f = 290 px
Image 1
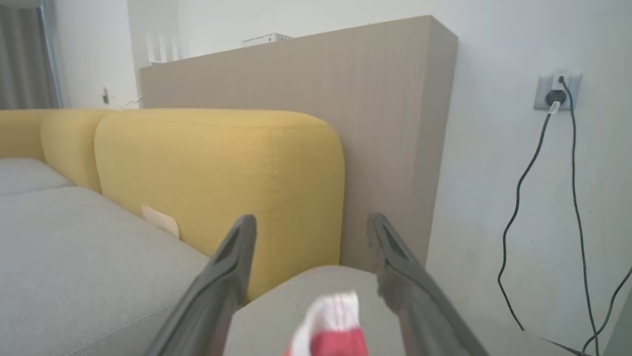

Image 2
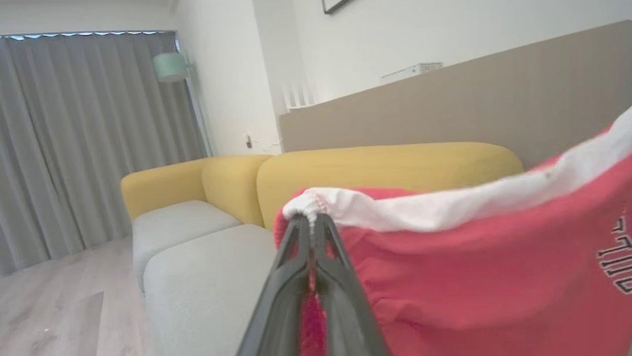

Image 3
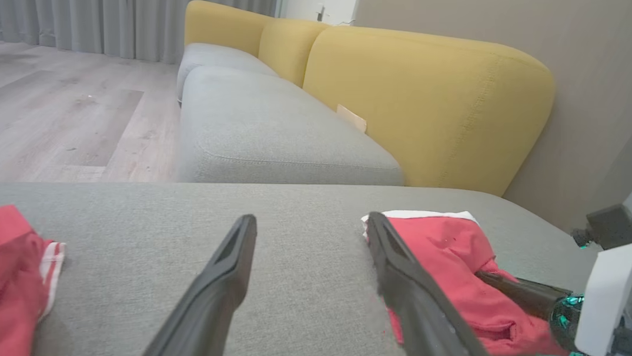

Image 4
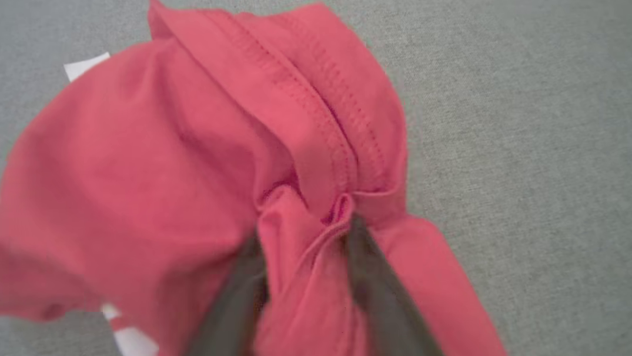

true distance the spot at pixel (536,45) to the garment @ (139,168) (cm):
21.2
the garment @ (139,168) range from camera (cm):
8.6
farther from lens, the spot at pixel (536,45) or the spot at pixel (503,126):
spot at pixel (536,45)
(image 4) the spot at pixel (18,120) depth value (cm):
15.3
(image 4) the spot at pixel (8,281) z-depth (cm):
8.0
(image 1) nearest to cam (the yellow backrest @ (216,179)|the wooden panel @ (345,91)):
yellow backrest
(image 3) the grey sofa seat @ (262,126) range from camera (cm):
71.3
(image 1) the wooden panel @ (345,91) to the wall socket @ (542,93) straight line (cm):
49.7
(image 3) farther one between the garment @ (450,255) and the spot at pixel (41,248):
garment @ (450,255)
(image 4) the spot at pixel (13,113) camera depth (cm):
15.5
